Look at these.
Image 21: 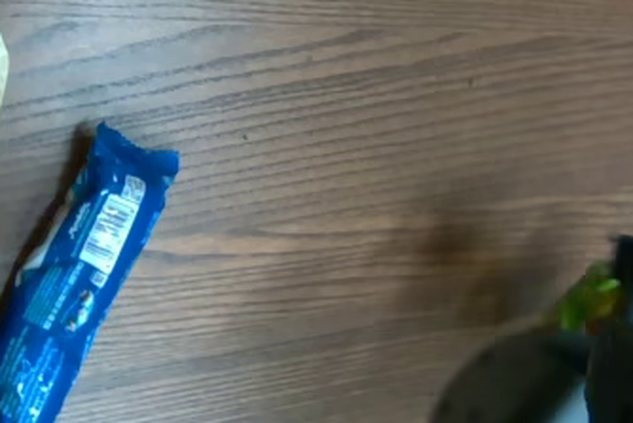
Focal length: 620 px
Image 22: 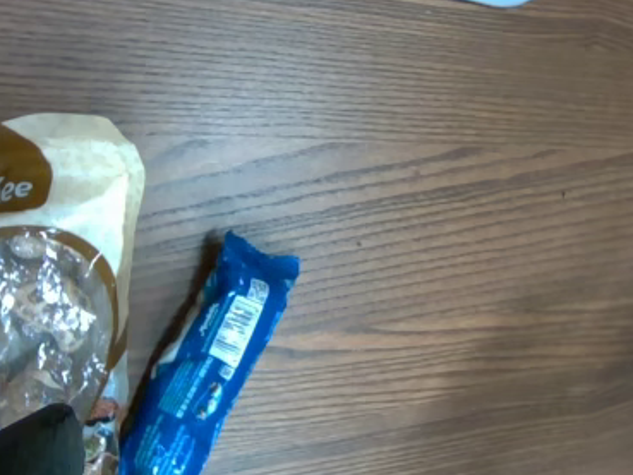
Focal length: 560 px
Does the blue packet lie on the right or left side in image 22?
Left.
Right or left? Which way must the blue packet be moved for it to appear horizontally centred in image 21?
Right.
